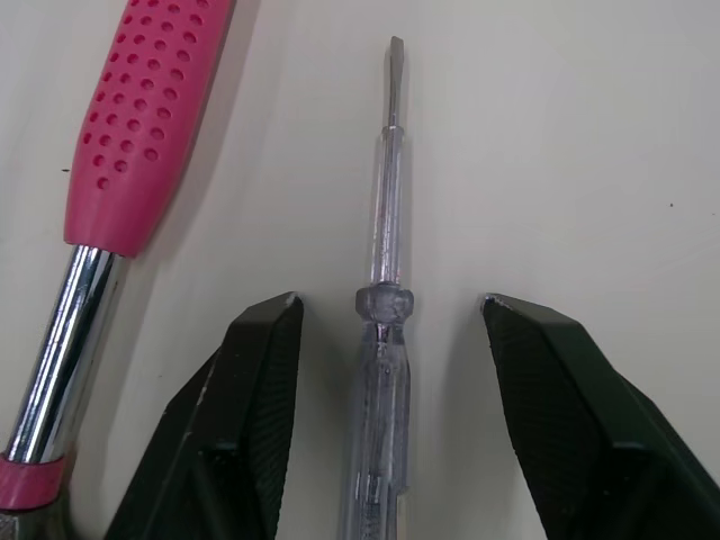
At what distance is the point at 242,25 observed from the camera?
11.5cm

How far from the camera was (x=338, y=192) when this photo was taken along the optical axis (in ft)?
0.356

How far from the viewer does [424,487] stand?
0.099 meters

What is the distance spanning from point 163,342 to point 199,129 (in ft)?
0.175

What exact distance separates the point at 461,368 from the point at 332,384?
3.1cm

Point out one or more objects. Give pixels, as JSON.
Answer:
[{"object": "clear screwdriver", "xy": [386, 241]}]

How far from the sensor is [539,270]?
10.8 centimetres

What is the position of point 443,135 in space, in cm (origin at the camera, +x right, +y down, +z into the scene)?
(2.2, -3.6, 11.2)

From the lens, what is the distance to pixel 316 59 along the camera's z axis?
0.373 ft

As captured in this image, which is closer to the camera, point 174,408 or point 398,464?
point 174,408

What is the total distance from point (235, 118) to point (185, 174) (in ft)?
0.063

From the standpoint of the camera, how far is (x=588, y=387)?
64mm

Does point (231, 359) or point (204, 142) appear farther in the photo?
point (204, 142)

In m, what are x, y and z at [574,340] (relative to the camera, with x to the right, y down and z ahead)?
(0.036, 0.011, 0.074)

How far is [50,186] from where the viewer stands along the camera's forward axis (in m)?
0.108

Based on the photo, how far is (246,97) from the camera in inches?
4.41
